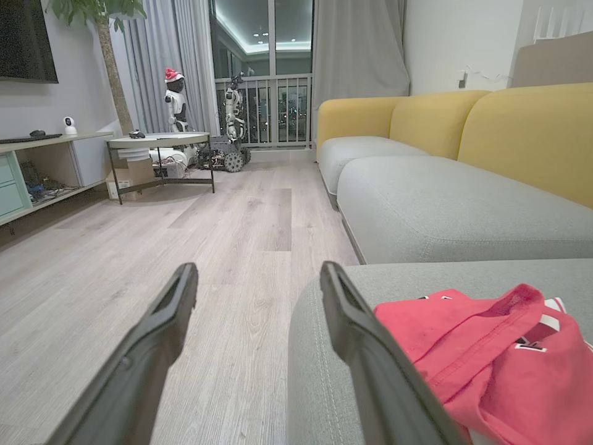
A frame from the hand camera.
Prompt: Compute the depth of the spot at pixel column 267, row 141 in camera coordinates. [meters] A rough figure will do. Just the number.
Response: 3.87

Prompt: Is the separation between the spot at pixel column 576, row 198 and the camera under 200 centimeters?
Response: yes

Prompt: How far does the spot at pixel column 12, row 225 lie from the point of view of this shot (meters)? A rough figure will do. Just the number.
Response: 1.75

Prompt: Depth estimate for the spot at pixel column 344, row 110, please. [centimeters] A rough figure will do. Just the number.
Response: 270

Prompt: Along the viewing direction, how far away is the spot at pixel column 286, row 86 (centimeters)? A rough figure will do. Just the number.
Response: 366

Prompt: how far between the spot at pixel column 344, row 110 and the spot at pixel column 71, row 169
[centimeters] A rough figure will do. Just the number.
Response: 215

